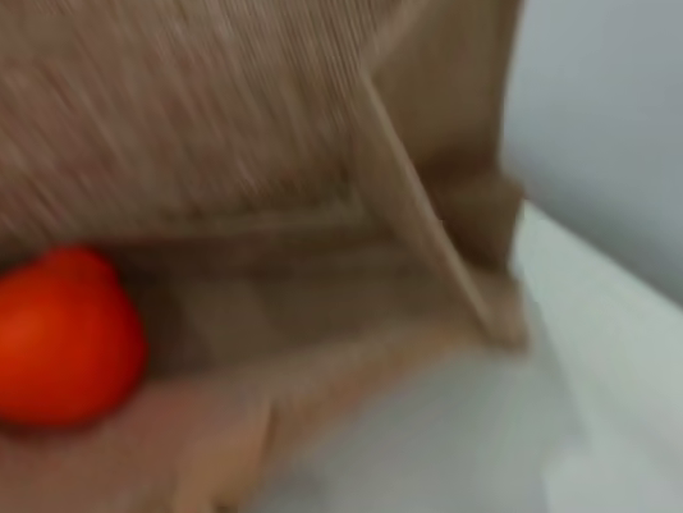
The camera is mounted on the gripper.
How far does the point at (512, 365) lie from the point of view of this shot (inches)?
16.2 inches
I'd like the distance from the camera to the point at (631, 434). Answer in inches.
14.9 inches
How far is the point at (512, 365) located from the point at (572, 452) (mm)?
57 millimeters
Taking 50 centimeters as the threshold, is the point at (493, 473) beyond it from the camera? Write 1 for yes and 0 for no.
0
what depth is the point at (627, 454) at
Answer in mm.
370 millimeters
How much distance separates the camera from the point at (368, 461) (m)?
0.372 meters
